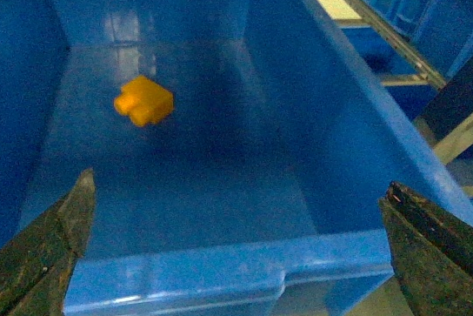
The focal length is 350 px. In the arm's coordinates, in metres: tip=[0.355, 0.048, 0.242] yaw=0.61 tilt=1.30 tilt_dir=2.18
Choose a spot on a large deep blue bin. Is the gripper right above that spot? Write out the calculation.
Large deep blue bin: pixel (180, 273)
Where the gripper would land: (226, 291)
Error right in the picture: about -0.021 m
Error up in the picture: about 0.007 m
Picture right, in the arm's axes = (cos(yaw), sin(yaw)) = (cos(0.61), sin(0.61)) = (0.820, 0.573)
Picture up, in the arm's axes = (-sin(yaw), cos(yaw)) = (-0.573, 0.820)
Move = error right * picture right + error up * picture up = -0.021 * (0.820, 0.573) + 0.007 * (-0.573, 0.820) = (-0.021, -0.006) m
Goal = tip + move = (0.355, 0.048) + (-0.021, -0.006) = (0.334, 0.042) m
Length of the move = sqrt((-0.021)^2 + (-0.006)^2) = 0.022 m
Lined up (within 0.02 m)? 0.022 >= 0.02, so no
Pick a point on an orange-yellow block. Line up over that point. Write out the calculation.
Orange-yellow block: pixel (143, 100)
Where the gripper would land: (226, 291)
Error right in the picture: about -0.086 m
Error up in the picture: about 0.281 m
Picture right, in the arm's axes = (cos(yaw), sin(yaw)) = (cos(0.61), sin(0.61)) = (0.820, 0.573)
Picture up, in the arm's axes = (-sin(yaw), cos(yaw)) = (-0.573, 0.820)
Move = error right * picture right + error up * picture up = -0.086 * (0.820, 0.573) + 0.281 * (-0.573, 0.820) = (-0.232, 0.181) m
Goal = tip + move = (0.355, 0.048) + (-0.232, 0.181) = (0.123, 0.229) m
Length of the move = sqrt((-0.232)^2 + 0.181^2) = 0.294 m
Lined up to begin with (within 0.02 m)? 0.294 >= 0.02, so no
